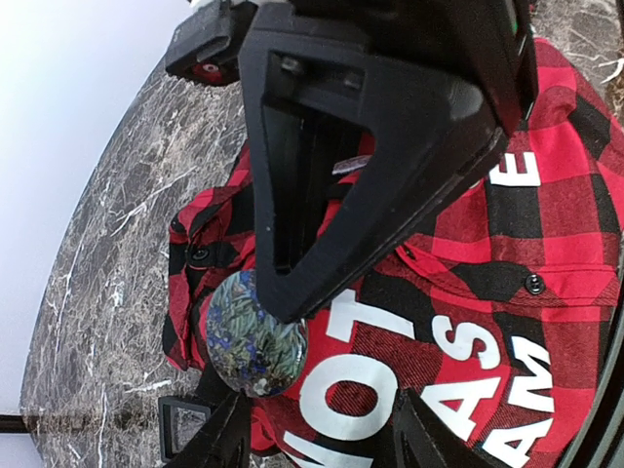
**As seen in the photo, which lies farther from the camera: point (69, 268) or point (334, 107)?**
point (69, 268)

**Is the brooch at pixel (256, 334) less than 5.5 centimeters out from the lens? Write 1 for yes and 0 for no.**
0

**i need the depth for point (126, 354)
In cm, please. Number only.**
33.5

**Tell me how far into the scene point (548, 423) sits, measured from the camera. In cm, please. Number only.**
11.5

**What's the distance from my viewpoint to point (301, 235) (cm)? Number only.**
9.7

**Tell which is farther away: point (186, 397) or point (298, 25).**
point (186, 397)

